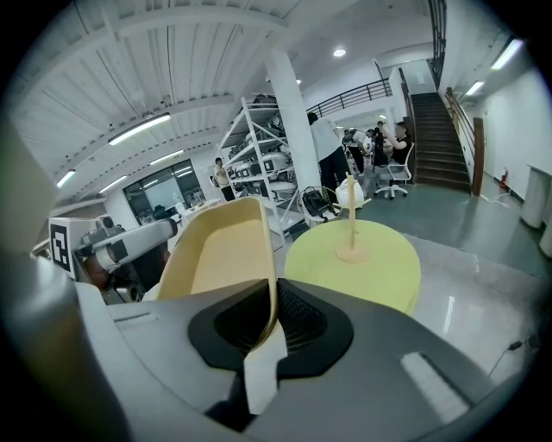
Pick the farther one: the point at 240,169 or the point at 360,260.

The point at 240,169

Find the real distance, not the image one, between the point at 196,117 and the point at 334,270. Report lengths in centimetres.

405 cm

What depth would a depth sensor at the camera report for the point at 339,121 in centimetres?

523 cm

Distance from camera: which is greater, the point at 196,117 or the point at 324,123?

The point at 196,117

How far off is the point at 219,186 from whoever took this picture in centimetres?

336 cm

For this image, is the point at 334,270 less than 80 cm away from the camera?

Yes

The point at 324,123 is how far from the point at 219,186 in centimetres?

294 cm

